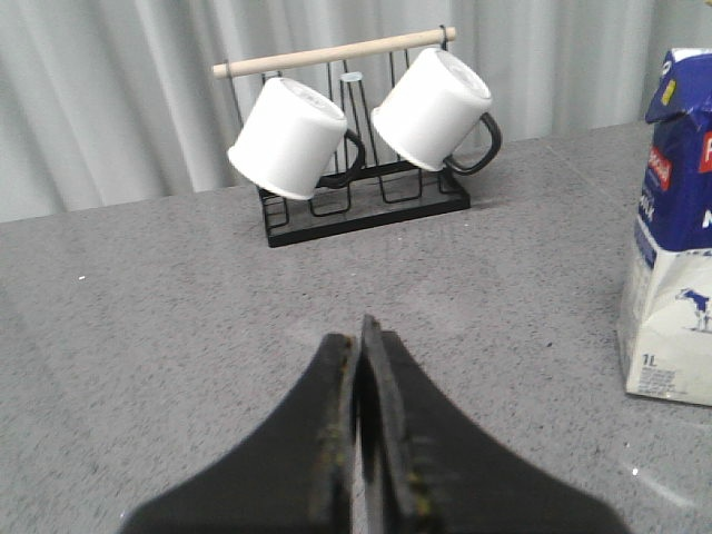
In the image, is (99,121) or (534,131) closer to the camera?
(99,121)

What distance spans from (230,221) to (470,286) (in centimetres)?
30.1

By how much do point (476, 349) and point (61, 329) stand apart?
36.6 cm

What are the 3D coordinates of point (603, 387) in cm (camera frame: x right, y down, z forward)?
(16.7, 9.7, 37.4)

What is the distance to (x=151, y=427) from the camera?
38.6cm

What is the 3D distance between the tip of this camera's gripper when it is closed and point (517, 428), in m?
0.272

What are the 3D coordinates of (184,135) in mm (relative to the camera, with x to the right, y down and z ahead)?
(-217, -137, 691)

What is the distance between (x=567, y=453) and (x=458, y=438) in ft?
0.997

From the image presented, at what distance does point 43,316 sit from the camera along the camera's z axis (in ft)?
1.701

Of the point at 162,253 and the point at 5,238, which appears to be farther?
the point at 5,238

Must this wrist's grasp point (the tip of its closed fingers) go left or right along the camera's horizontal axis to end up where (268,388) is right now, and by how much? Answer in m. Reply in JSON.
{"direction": "left", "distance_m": 0.064}

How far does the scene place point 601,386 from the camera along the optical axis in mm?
375

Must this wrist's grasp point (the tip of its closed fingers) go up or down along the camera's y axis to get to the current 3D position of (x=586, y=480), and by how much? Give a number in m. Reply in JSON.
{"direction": "down", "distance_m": 0.102}

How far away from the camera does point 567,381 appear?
0.383 metres

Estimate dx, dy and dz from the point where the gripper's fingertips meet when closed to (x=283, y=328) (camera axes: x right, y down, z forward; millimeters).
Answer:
(-62, 38, 347)

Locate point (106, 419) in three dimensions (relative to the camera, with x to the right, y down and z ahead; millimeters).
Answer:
(-180, 126, 398)

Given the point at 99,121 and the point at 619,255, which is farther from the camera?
the point at 99,121

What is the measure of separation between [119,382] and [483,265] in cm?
32.6

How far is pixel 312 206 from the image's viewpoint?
61.9 cm

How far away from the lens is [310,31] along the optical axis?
0.661 metres

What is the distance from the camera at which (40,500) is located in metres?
0.345

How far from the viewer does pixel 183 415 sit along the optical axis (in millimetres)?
393

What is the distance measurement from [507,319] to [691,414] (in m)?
0.139

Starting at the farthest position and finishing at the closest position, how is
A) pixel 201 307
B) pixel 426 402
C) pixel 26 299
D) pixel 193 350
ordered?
pixel 26 299 > pixel 201 307 > pixel 193 350 > pixel 426 402

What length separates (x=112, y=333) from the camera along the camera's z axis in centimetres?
48.5

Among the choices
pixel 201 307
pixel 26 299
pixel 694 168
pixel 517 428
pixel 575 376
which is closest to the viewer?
pixel 694 168

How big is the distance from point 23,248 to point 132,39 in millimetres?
271
